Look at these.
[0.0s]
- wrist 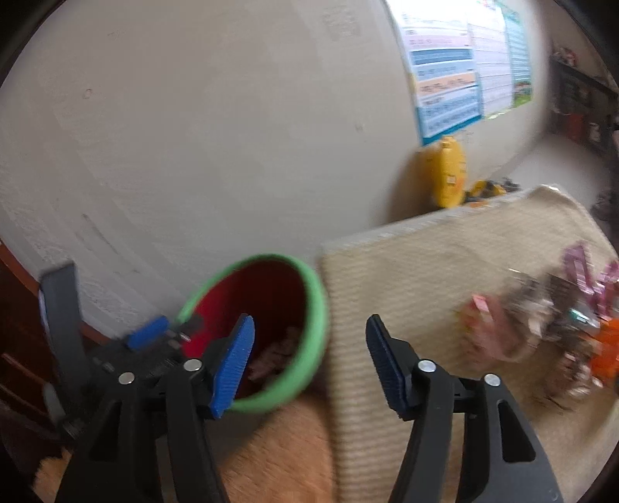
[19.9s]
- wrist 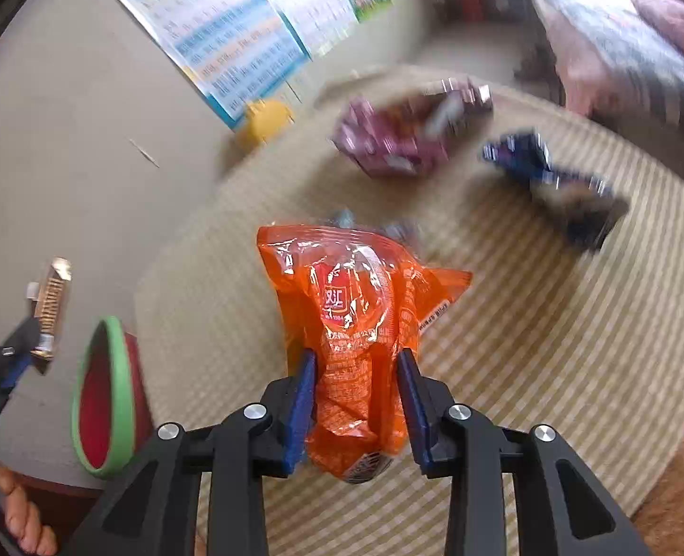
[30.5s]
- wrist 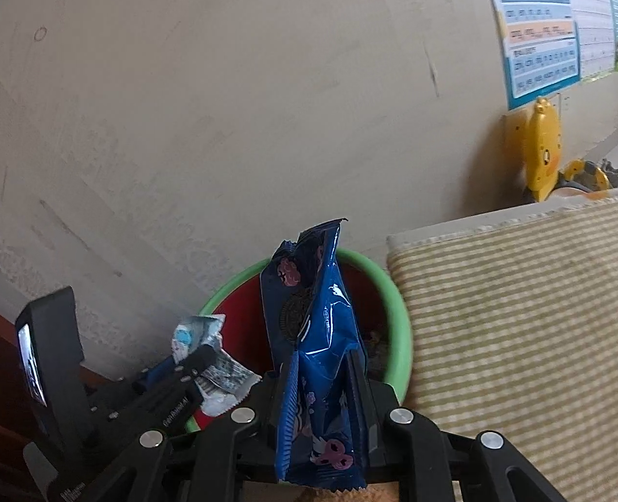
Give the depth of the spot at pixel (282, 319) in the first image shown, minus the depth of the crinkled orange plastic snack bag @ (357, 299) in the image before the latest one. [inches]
13.8 inches
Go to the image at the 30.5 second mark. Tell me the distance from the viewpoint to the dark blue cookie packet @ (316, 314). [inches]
approximately 4.7 inches
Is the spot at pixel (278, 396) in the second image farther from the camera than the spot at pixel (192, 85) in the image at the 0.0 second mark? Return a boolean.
false
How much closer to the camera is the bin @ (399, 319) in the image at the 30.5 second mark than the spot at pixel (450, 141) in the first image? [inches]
11.8 inches
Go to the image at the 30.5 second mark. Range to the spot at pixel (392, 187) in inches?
approximately 20.1 inches
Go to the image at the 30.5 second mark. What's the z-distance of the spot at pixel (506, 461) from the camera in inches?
approximately 1.8 inches
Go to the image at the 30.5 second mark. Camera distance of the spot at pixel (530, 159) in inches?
approximately 18.8 inches
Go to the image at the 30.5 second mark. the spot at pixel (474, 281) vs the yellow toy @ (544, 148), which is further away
the yellow toy @ (544, 148)
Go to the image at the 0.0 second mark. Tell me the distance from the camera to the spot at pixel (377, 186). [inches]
approximately 23.3 inches
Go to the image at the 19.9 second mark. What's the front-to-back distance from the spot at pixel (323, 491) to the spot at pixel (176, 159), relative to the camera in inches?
approximately 15.1 inches
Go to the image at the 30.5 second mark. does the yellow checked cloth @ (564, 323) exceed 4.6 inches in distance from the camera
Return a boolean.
true
